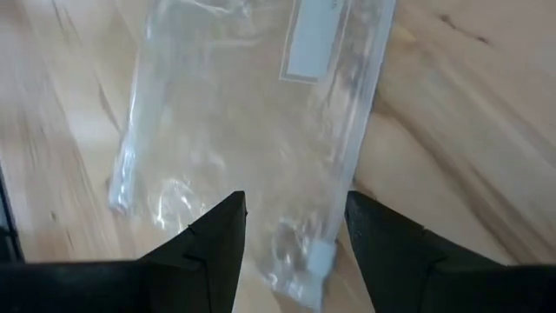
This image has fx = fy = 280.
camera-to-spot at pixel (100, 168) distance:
20.3 centimeters
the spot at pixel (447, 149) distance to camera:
11.6 centimeters
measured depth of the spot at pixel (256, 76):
15.7 centimeters
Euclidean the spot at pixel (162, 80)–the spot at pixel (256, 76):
7.2 centimeters
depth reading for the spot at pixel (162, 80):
18.7 centimeters
